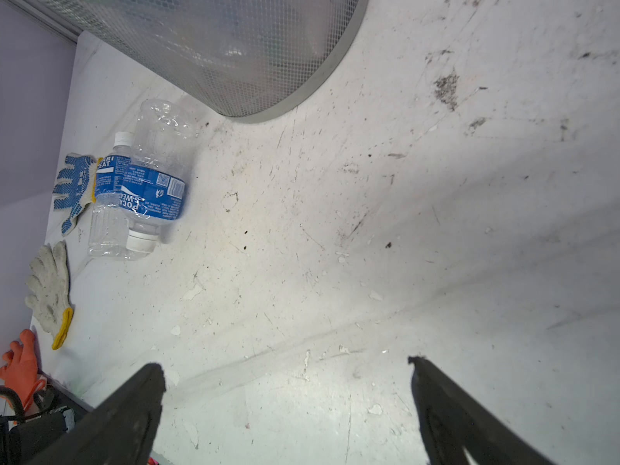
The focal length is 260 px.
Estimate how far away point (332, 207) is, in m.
0.225
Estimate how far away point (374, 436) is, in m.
0.183
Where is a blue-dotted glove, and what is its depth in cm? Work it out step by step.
Pixel: (75, 179)
Edges: (69, 232), (77, 154)
Size in the image = √((77 - 69)² + (232 - 154)²) = 78 px
Real size ≈ 14.9 cm
Distance from the camera = focal length · real size / size in the image = 260 · 14.9 / 78 = 49.7 cm
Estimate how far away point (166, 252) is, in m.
0.337
